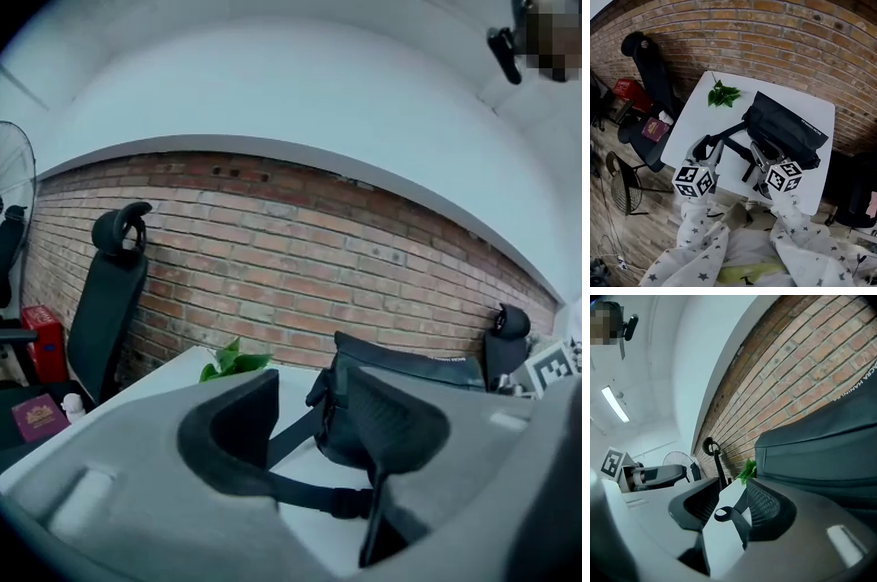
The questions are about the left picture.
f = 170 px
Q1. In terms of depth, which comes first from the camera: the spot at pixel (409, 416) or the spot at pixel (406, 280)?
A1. The spot at pixel (409, 416).

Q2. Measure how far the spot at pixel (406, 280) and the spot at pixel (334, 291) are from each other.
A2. approx 279 millimetres

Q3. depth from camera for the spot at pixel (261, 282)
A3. The camera is 548 millimetres from the spot at pixel (261, 282).

